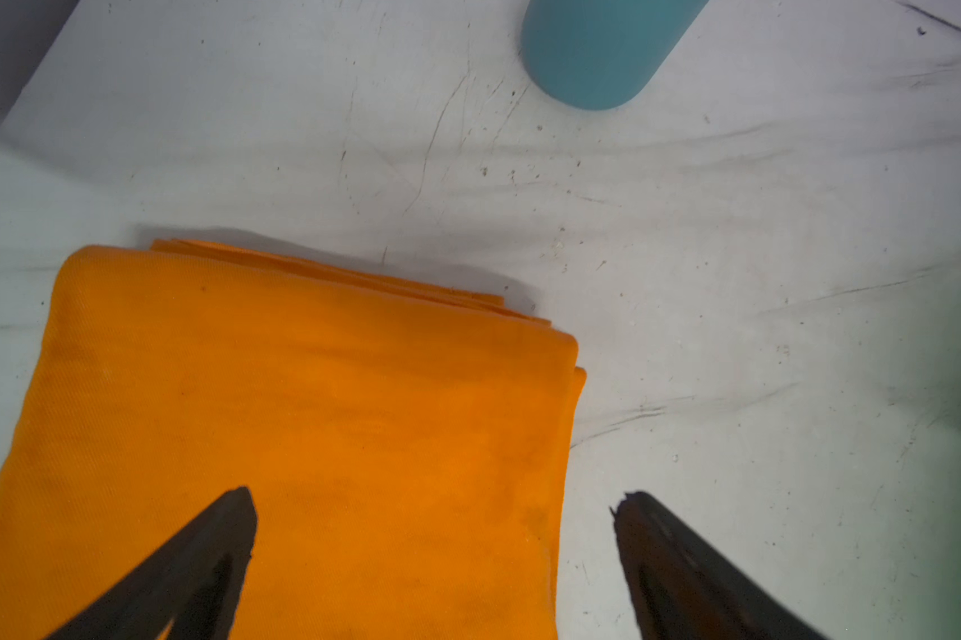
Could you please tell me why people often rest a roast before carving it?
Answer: Resting lets the juices settle so that the meat stays moist when it's cut.
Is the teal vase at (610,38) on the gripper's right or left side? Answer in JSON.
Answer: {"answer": "right"}
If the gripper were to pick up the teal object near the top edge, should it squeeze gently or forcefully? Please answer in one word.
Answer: Gently
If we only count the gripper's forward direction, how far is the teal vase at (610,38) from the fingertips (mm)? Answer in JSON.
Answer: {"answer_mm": 196}
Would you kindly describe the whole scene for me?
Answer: The camera looks down on a pale, scuffed surface with dark scratches and marks, and two dark gripper fingers reach in from the bottom. A folded item in a vivid warm colour fills much of the lower left, and a smooth blue-green object is partly visible at the top. There is also a blurry greenish area along the right edge.
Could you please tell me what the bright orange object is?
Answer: A folded cloth
